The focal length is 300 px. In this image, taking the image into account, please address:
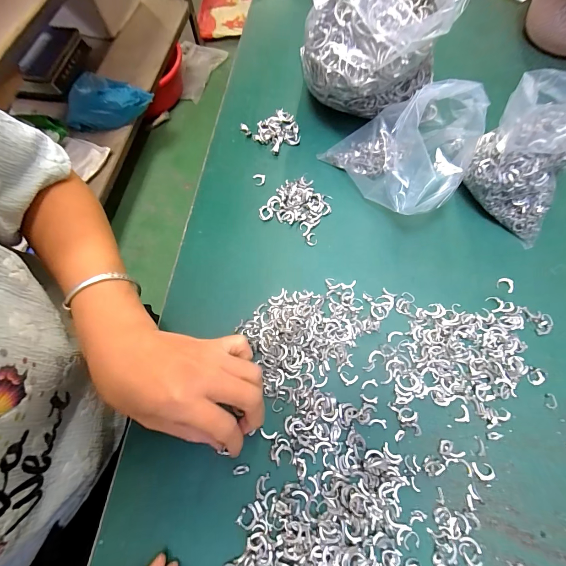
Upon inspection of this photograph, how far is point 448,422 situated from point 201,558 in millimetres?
208

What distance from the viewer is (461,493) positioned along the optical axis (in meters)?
0.223

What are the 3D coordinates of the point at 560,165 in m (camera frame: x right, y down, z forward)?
(0.246, -0.104, 0.266)

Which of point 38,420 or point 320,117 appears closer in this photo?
point 38,420

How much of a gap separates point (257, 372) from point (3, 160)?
251 millimetres

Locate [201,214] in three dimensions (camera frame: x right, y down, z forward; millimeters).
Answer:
(-86, -73, 317)

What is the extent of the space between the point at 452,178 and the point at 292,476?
0.282 meters

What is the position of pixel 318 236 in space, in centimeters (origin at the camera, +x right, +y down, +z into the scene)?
(3.6, -4.7, 30.6)

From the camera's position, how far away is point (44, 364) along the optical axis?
0.659ft

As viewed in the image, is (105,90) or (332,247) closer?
(332,247)

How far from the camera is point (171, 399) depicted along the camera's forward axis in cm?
18.4

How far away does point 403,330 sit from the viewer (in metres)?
0.268

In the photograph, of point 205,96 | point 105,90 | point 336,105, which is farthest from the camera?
point 205,96

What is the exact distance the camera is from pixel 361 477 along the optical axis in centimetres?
22.5

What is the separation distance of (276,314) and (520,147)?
0.259 m

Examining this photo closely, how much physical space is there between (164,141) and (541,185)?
53.98 inches

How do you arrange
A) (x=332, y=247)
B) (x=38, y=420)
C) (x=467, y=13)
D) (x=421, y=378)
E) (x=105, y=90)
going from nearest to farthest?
(x=38, y=420)
(x=421, y=378)
(x=332, y=247)
(x=467, y=13)
(x=105, y=90)

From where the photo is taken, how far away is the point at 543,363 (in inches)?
10.12

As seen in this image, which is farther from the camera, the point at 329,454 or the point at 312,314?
the point at 312,314

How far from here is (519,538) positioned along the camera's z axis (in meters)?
0.214

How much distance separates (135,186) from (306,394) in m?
1.271

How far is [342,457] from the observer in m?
0.231

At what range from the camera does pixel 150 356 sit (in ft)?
0.667
